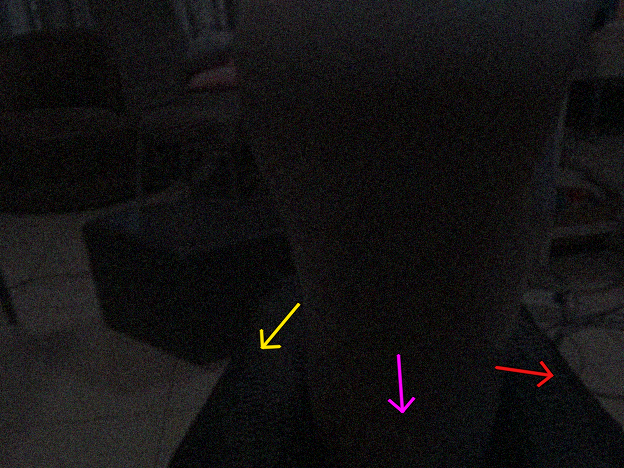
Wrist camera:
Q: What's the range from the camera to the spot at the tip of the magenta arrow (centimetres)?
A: From the look of it, the spot at the tip of the magenta arrow is 5.5 cm from the camera.
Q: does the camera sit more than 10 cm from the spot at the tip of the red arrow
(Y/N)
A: N
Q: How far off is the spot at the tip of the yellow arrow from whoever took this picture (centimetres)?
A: The scene depth at the spot at the tip of the yellow arrow is 6.9 cm.
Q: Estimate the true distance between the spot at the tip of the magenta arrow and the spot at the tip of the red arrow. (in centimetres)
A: The spot at the tip of the magenta arrow and the spot at the tip of the red arrow sit about 1.9 cm from each other.
